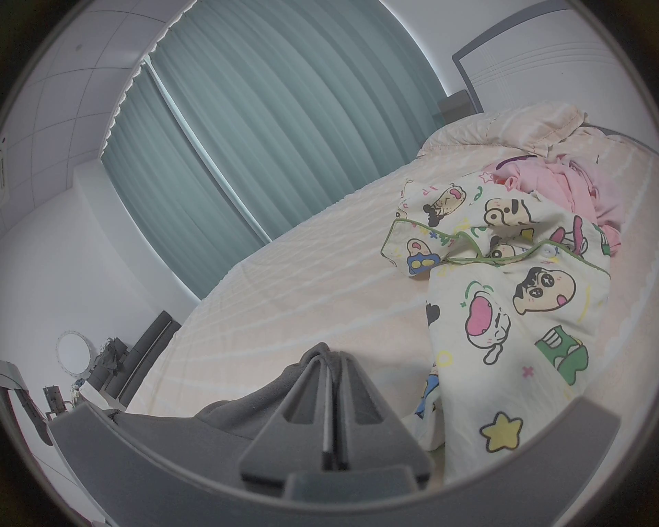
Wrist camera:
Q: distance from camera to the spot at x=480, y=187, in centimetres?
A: 13.2 centimetres
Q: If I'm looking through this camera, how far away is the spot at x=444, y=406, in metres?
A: 0.071 metres
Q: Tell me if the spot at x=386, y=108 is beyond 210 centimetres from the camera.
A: no
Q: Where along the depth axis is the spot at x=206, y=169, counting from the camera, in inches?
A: 49.7 inches
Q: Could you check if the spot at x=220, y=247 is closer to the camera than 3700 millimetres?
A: yes
